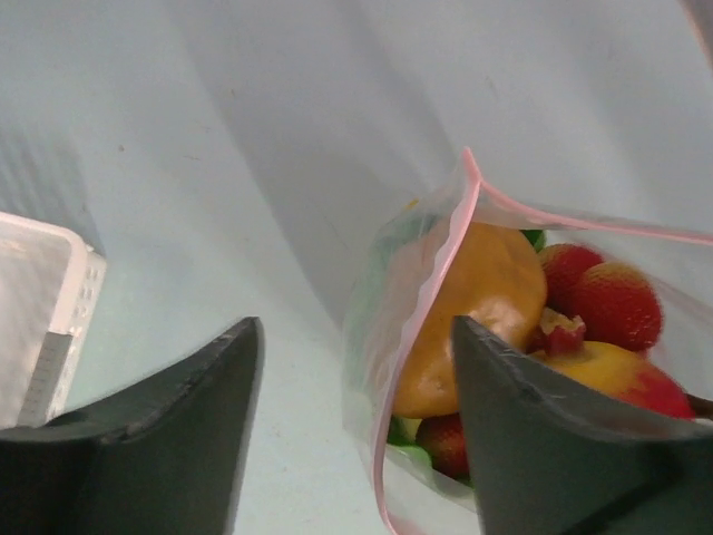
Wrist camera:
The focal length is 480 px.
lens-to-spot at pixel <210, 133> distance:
412 mm
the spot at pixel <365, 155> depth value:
432 mm
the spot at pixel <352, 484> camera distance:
399 mm
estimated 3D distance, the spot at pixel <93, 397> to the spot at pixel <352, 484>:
219 mm
